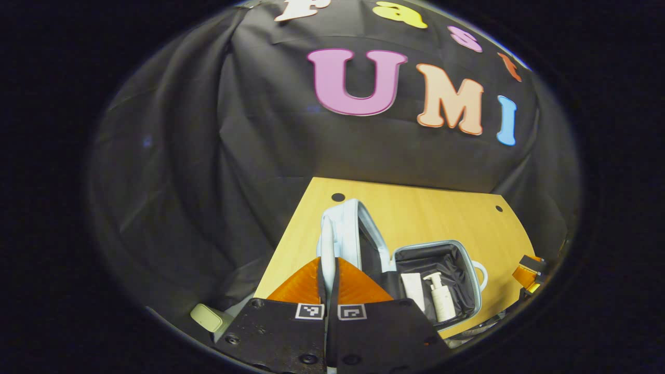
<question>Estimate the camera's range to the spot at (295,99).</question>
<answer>Around 503 millimeters</answer>
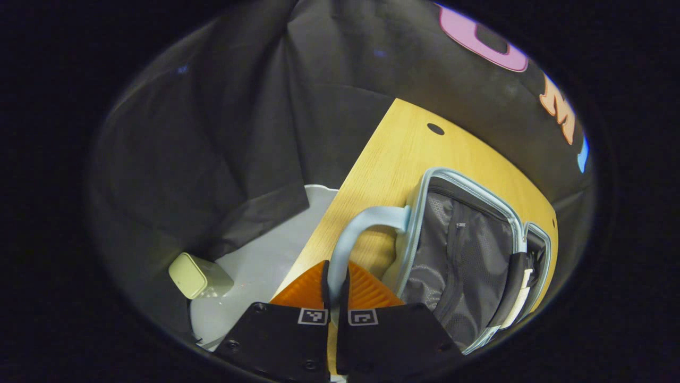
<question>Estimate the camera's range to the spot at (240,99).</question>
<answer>Around 329 millimeters</answer>
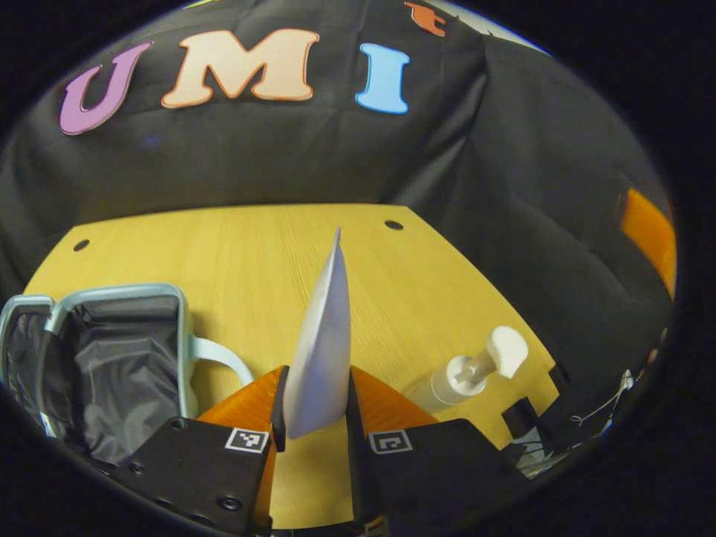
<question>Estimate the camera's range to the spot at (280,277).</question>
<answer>Around 380 millimeters</answer>
